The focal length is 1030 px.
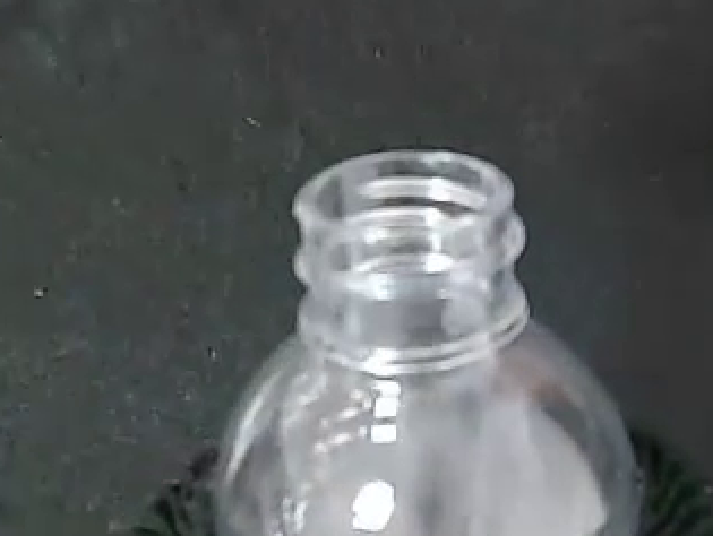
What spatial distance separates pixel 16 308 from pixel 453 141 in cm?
8.4

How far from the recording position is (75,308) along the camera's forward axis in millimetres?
192

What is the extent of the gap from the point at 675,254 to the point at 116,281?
0.10 metres

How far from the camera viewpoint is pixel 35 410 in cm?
19.9

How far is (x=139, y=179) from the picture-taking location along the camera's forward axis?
0.18m

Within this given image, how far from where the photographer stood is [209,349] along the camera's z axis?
193mm

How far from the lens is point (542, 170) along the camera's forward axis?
176 millimetres

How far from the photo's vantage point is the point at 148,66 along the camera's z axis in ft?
0.58

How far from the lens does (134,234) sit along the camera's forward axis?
7.34 inches

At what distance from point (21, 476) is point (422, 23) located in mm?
114

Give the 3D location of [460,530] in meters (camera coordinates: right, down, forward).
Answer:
(0.011, 0.029, 0.112)

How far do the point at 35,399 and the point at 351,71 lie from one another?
86 millimetres

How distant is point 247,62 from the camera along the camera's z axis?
175 millimetres

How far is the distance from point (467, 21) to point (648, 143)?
0.122ft

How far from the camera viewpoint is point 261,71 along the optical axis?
175 mm

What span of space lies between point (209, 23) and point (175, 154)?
23mm

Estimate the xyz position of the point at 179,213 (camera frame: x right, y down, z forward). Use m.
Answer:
(-0.030, -0.009, 0.184)

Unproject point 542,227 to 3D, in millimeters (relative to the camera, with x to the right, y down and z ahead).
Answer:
(33, -7, 180)
